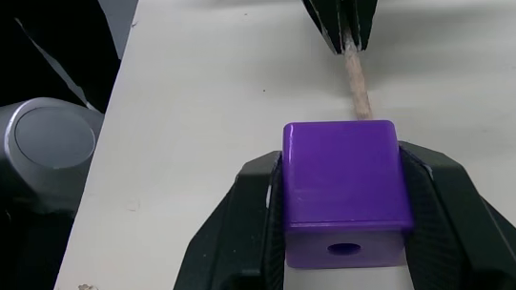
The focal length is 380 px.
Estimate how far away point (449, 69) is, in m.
0.129
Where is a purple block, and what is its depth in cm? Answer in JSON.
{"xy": [347, 189], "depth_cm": 8.2}
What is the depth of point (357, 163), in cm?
8.6
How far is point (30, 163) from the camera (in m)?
0.270
